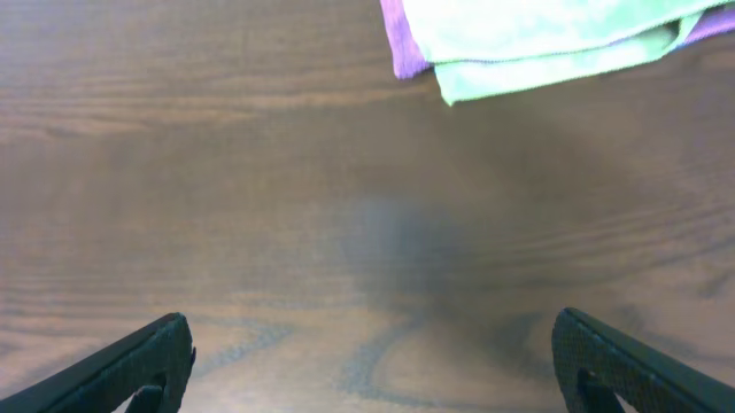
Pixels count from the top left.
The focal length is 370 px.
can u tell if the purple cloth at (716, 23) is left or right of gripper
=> Right
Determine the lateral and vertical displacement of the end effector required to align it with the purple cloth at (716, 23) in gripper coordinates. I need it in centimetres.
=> Right by 26.5 centimetres and up by 8.0 centimetres
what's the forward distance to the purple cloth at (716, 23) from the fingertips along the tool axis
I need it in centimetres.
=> 24.3 centimetres
